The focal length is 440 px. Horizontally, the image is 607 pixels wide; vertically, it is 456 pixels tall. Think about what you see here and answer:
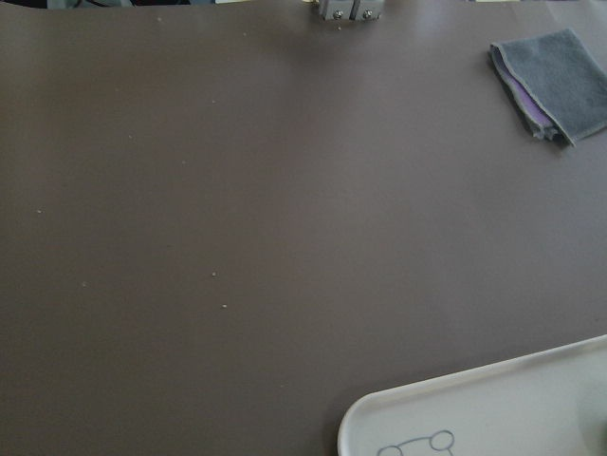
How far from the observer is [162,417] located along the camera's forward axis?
29.7 cm

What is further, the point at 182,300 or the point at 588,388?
the point at 588,388

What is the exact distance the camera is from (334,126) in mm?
416

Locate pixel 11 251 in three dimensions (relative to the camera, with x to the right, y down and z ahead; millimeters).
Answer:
(-215, 15, 324)

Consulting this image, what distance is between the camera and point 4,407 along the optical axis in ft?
0.934

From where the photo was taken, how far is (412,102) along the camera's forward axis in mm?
444

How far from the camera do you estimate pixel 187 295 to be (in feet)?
1.089

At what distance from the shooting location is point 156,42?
421 millimetres

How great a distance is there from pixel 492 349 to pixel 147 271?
0.278 metres

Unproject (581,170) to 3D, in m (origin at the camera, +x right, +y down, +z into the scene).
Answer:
(0.282, -0.061, 0.446)

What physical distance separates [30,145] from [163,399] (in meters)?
0.232

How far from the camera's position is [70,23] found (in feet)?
1.358

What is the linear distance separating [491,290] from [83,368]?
32.2 centimetres

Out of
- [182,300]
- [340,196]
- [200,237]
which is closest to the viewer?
[182,300]

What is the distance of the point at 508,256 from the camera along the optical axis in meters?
0.391

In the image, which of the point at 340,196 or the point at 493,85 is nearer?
the point at 340,196

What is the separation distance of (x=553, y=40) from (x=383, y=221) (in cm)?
32.2

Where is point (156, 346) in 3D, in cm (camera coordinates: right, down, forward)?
(-10.5, 8.2, 31.4)

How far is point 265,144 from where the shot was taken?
396 mm

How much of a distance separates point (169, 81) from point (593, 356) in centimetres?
43.9

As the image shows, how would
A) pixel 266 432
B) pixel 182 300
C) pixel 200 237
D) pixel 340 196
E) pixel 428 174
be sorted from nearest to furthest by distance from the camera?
1. pixel 266 432
2. pixel 182 300
3. pixel 200 237
4. pixel 340 196
5. pixel 428 174

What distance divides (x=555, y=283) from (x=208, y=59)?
37.9 cm

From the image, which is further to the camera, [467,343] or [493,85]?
[493,85]
